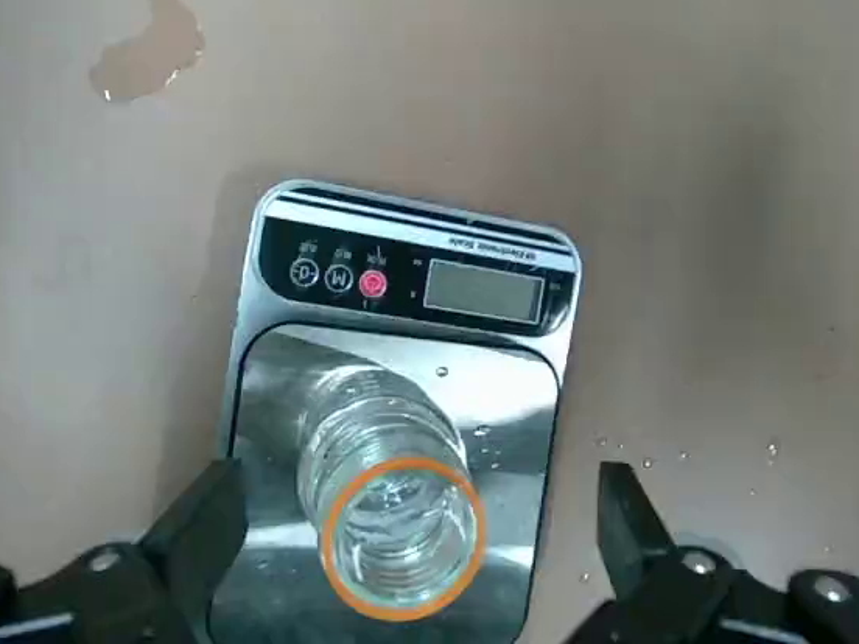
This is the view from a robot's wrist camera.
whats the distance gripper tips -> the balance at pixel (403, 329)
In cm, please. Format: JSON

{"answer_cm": 11.0}

